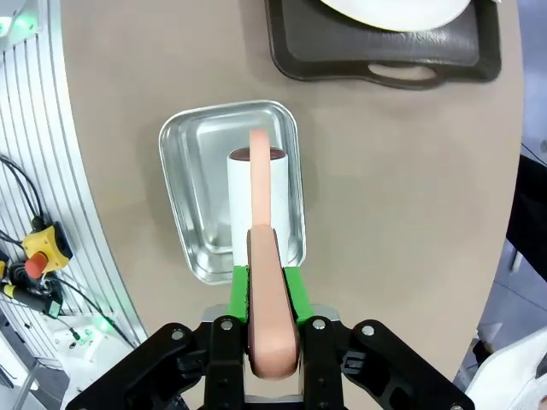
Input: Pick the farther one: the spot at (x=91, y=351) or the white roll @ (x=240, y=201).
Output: spot at (x=91, y=351)
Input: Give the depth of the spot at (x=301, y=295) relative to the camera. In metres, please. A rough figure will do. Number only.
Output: 0.14
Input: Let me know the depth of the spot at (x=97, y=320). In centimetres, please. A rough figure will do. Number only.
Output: 58
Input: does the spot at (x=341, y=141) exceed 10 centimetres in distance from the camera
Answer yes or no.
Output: yes
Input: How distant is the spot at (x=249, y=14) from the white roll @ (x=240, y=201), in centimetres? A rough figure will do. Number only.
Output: 20
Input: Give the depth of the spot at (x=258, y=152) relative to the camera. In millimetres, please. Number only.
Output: 184
